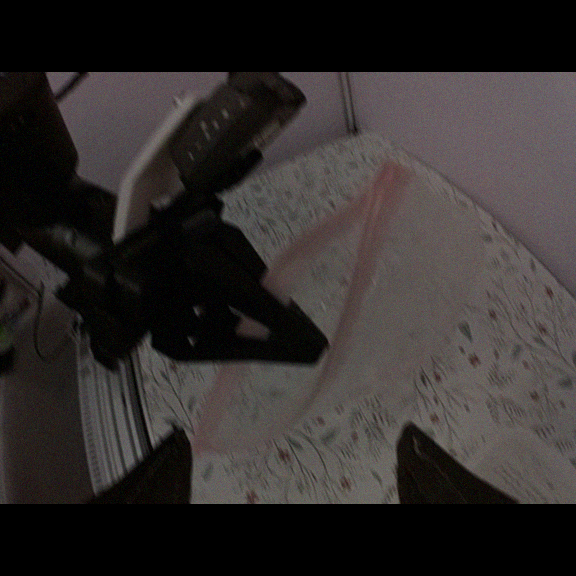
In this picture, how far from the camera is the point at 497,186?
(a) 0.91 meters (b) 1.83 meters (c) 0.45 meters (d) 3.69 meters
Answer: c
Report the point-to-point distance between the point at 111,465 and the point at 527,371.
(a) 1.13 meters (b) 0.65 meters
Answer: b
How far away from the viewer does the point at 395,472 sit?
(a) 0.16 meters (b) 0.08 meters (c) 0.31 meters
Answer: c
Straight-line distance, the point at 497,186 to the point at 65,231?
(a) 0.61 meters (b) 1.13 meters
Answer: a
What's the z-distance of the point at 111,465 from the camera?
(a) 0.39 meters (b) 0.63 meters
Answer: a
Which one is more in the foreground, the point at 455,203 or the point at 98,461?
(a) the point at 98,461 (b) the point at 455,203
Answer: a
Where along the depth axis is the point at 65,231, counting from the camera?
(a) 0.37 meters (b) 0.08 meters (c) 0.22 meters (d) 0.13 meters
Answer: d
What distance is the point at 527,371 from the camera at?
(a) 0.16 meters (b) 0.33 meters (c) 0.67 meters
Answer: b
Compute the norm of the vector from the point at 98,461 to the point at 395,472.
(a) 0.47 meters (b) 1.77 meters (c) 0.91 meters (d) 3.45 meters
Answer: a
